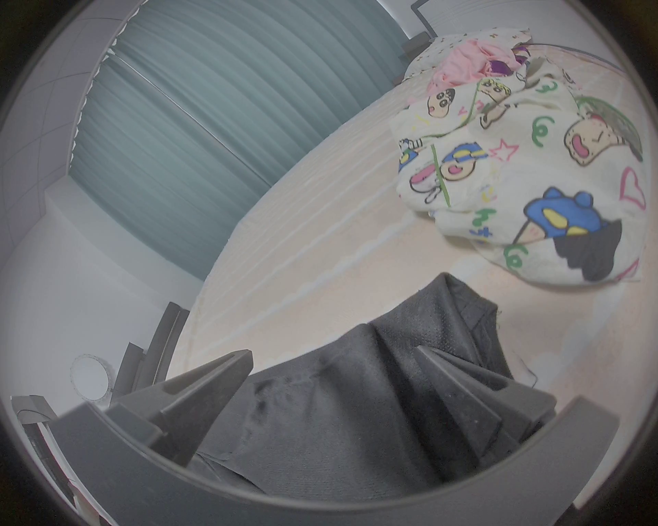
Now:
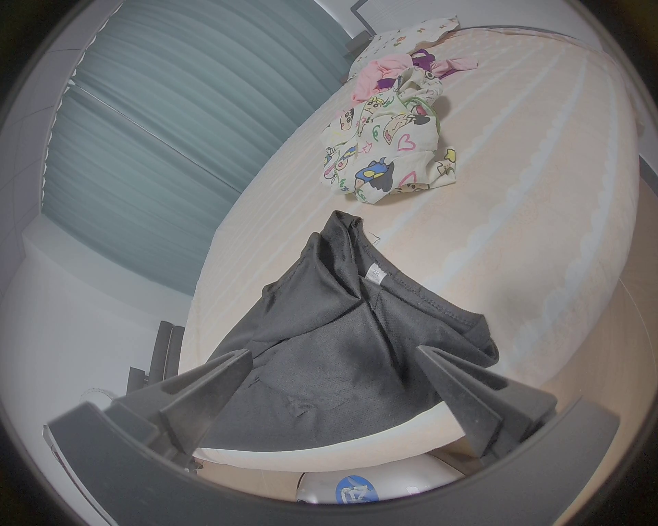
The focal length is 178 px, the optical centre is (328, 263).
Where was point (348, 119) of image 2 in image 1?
[442, 102]
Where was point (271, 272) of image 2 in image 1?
[281, 330]
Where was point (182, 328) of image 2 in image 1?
[188, 313]
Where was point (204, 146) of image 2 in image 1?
[240, 132]
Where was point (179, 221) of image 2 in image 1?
[203, 205]
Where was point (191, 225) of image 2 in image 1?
[215, 212]
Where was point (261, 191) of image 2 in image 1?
[291, 189]
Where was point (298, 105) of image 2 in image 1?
[346, 103]
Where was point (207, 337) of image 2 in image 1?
[195, 358]
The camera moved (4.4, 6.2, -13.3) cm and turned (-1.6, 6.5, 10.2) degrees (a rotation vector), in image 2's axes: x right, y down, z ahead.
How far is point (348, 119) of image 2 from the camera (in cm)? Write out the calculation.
In image 1: (442, 102)
Lens distortion: too large to triangulate
Depth by eye ≈ 27.6 cm
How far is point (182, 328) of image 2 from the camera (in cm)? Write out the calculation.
In image 1: (188, 313)
Lens distortion: too large to triangulate
Depth by eye ≈ 167.7 cm
